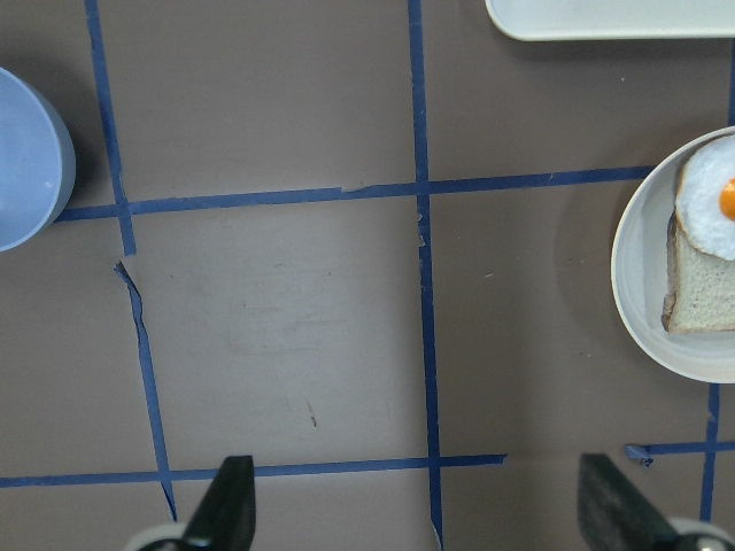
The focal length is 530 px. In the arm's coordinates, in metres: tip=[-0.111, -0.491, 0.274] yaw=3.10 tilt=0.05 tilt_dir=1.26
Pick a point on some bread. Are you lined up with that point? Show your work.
Bread: at (701, 299)
Where the gripper would land: (392, 293)
Offset right in the picture ≈ 0.240 m
Offset up in the picture ≈ -0.006 m
Picture right, in the arm's axes = (cos(yaw), sin(yaw)) = (cos(3.10), sin(3.10)) = (-0.999, 0.042)
Picture up, in the arm's axes = (-sin(yaw), cos(yaw)) = (-0.042, -0.999)
Move = offset right * picture right + offset up * picture up = 0.240 * (-0.999, 0.042) + (-0.006) * (-0.042, -0.999) = (-0.240, 0.016) m
New position = tip + move = (-0.111, -0.491) + (-0.240, 0.016) = (-0.351, -0.475) m
Length of the move = sqrt((-0.240)^2 + 0.016^2) = 0.241 m
Lined up (within 0.02 m)? 0.241 >= 0.02, so no
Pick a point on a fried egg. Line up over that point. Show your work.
Fried egg: at (705, 195)
Where the gripper would land: (392, 293)
Offset right in the picture ≈ 0.231 m
Offset up in the picture ≈ 0.075 m
Picture right, in the arm's axes = (cos(yaw), sin(yaw)) = (cos(3.10), sin(3.10)) = (-0.999, 0.042)
Picture up, in the arm's axes = (-sin(yaw), cos(yaw)) = (-0.042, -0.999)
Move = offset right * picture right + offset up * picture up = 0.231 * (-0.999, 0.042) + 0.075 * (-0.042, -0.999) = (-0.234, -0.065) m
New position = tip + move = (-0.111, -0.491) + (-0.234, -0.065) = (-0.345, -0.556) m
Length of the move = sqrt((-0.234)^2 + (-0.065)^2) = 0.243 m
Lined up to begin with (within 0.02 m)? 0.243 >= 0.02, so no
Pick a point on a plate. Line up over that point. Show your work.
Plate: at (703, 356)
Where the gripper would land: (392, 293)
Offset right in the picture ≈ 0.254 m
Offset up in the picture ≈ -0.057 m
Picture right, in the arm's axes = (cos(yaw), sin(yaw)) = (cos(3.10), sin(3.10)) = (-0.999, 0.042)
Picture up, in the arm's axes = (-sin(yaw), cos(yaw)) = (-0.042, -0.999)
Move = offset right * picture right + offset up * picture up = 0.254 * (-0.999, 0.042) + (-0.057) * (-0.042, -0.999) = (-0.251, 0.068) m
New position = tip + move = (-0.111, -0.491) + (-0.251, 0.068) = (-0.362, -0.423) m
Length of the move = sqrt((-0.251)^2 + 0.068^2) = 0.260 m
Lined up to begin with (within 0.02 m)? 0.260 >= 0.02, so no
